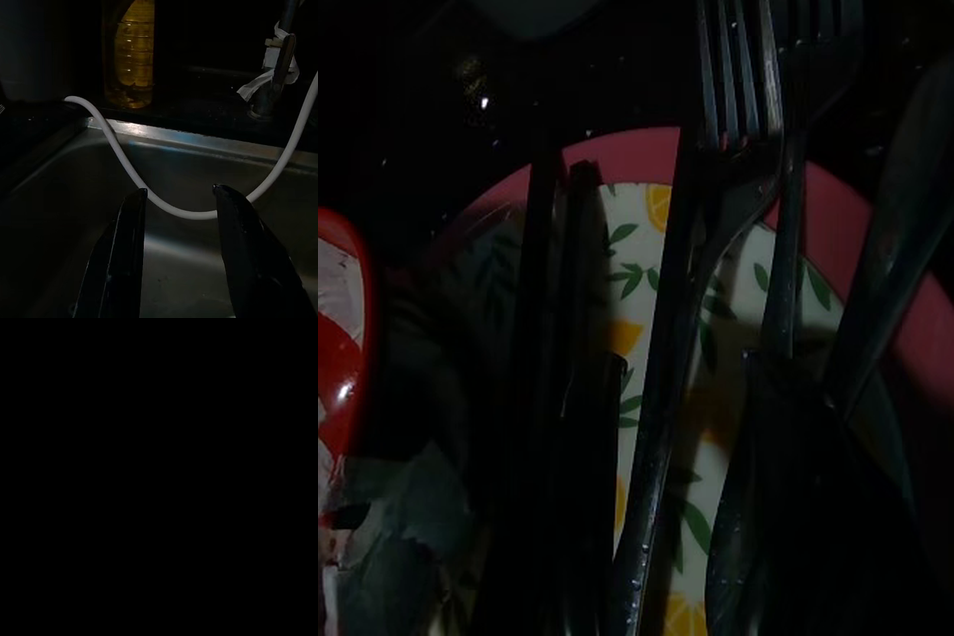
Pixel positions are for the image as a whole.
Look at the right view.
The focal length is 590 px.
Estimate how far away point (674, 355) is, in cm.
13.3
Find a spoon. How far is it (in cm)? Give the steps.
Location: (914, 189)
Edge pixels: (871, 216), (938, 244)
Span in pixels = sqrt((938 - 871)^2 + (244 - 216)^2) = 73 px
True span: about 1.3 cm
Distance = focal length * true span / span in pixels = 590 * 1.3 / 73 = 10.5 cm
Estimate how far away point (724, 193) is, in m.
0.140
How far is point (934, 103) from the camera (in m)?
0.111
